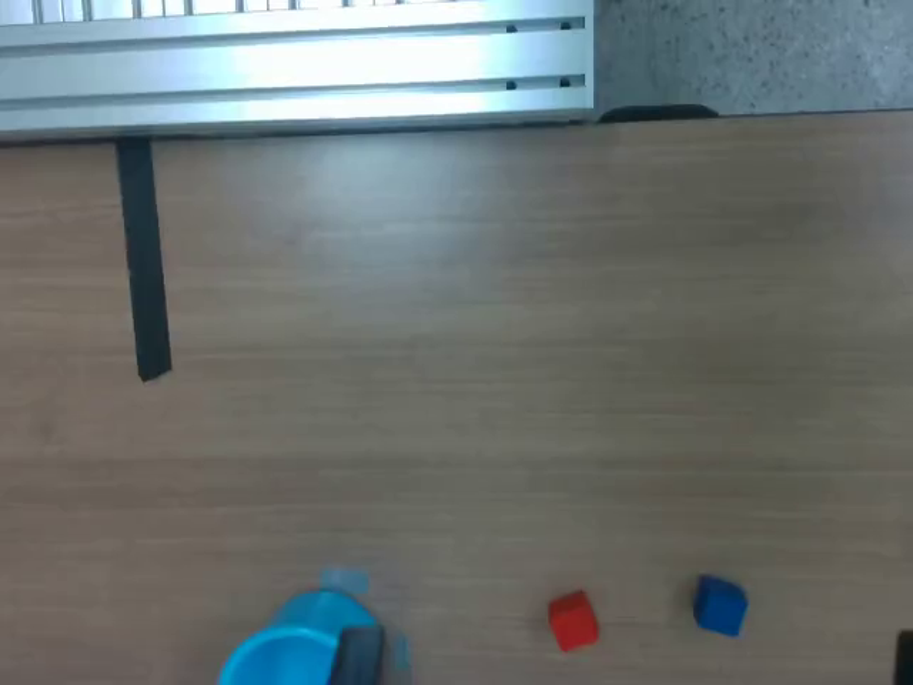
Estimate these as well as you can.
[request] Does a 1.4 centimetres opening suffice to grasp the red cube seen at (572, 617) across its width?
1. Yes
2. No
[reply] 2
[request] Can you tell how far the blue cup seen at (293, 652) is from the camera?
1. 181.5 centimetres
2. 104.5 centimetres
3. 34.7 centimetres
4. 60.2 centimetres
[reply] 4
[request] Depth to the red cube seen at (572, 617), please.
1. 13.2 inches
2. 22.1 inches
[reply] 2
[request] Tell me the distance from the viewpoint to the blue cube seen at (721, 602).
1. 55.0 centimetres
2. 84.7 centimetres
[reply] 1
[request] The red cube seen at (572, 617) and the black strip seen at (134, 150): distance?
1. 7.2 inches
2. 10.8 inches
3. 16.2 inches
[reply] 3
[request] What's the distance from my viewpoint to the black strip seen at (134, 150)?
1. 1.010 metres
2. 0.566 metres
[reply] 2
